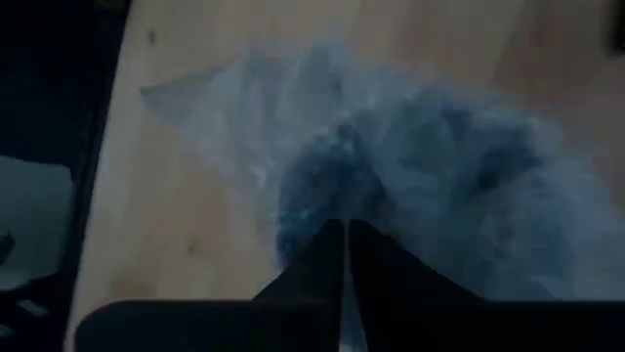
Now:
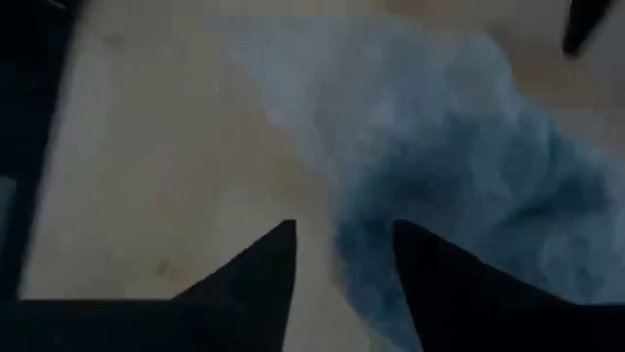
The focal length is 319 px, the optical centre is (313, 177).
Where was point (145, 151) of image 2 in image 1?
[182, 134]
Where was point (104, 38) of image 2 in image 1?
[150, 32]
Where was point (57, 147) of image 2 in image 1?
[112, 131]
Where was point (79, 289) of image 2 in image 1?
[128, 260]
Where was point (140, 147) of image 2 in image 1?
[178, 131]
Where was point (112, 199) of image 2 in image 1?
[155, 179]
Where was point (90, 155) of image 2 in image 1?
[138, 139]
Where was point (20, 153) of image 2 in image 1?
[84, 137]
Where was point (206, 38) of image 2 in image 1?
[237, 26]
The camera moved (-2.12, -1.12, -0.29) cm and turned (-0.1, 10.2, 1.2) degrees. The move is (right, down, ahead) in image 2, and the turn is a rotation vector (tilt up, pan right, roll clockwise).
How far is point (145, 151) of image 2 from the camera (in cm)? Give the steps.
Same point in image 1: (182, 134)
Lens distortion: small
Without the rotation = (182, 134) rotated by (0.1, -10.2, -1.2) degrees = (109, 133)
Parallax in x = 109 − 145 = -36 px
Pixels from centre = 109 − 313 = -204 px
Depth = (focal length × move right − pixels from centre × move ahead) ÷ parallax = (319 × (-2.12) − (-204) × (-0.29)) ÷ (-36) = (-676.28 − 59.16) ÷ (-36) = -735.44 ÷ (-36) = 20.4 cm
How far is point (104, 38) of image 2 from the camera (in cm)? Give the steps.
Same point in image 1: (150, 32)
Lens distortion: small
Without the rotation = (150, 32) rotated by (0.1, -10.2, -1.2) degrees = (67, 18)
Parallax in x = 67 − 104 = -37 px
Pixels from centre = 67 − 313 = -246 px
Depth = (focal length × move right − pixels from centre × move ahead) ÷ parallax = (319 × (-2.12) − (-246) × (-0.29)) ÷ (-37) = (-676.28 − 71.34) ÷ (-37) = -747.62 ÷ (-37) = 20.2 cm
